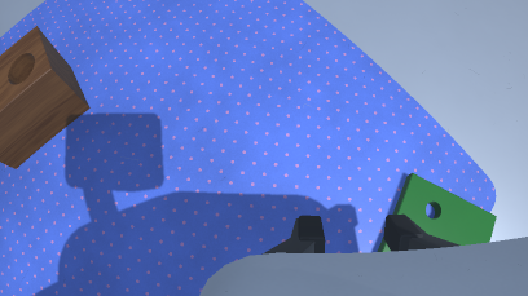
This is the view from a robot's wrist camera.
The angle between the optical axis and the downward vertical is 18°.
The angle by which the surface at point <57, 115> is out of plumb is 0°.
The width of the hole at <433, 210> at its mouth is 0.010 metres.
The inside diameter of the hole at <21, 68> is 0.020 metres.
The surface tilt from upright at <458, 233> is 90°.
